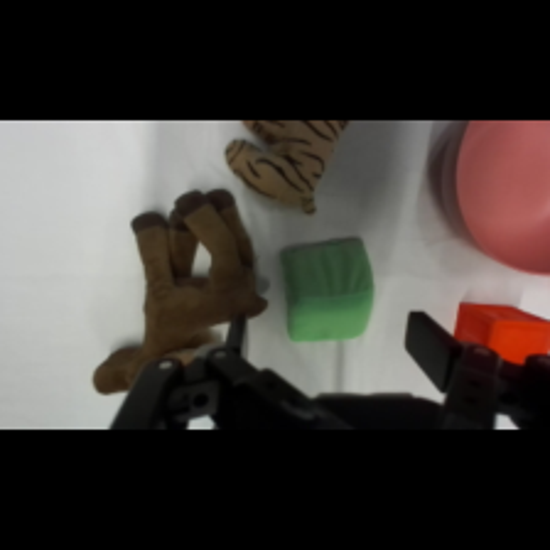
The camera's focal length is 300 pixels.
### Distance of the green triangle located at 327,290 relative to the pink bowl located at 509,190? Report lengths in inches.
Around 7.9in, point to point.

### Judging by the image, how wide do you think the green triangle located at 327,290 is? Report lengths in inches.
The green triangle located at 327,290: about 3.2in.

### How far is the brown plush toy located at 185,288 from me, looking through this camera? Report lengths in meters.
Maybe 0.269m.

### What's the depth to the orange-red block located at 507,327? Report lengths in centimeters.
About 27.2cm.

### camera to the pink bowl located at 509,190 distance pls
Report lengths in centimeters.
Close to 28.6cm.

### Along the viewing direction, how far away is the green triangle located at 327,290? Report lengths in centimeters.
Looks like 28.1cm.

